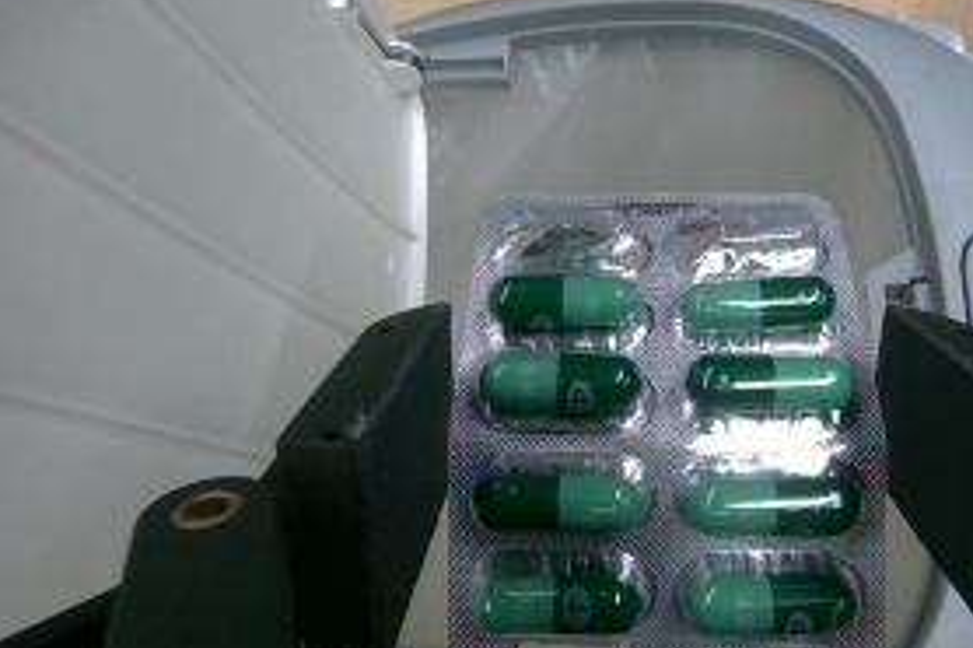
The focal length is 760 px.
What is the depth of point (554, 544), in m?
0.083
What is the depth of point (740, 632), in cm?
7.9
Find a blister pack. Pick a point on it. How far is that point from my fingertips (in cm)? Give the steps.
Where the fingertips would meet: at (667, 352), depth ≈ 11.2 cm
Blister pack: at (666, 443), depth ≈ 8.6 cm
Forward = object depth - fingertip depth = 8.6 - 11.2 = -2.6 cm
Right of the fingertips ≈ -0.3 cm
Down from the fingertips ≈ 0.9 cm
Straight-line distance = √(forward² + right² + down²) = √((-2.6)² + (-0.3)² + 0.9²) = 2.8 cm
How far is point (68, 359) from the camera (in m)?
0.103
